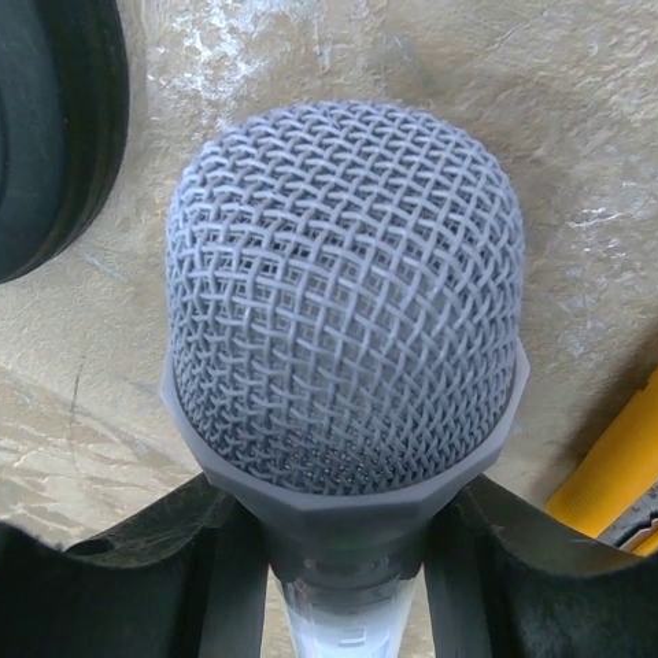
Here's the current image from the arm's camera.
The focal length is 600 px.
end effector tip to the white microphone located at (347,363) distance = 80 millimeters
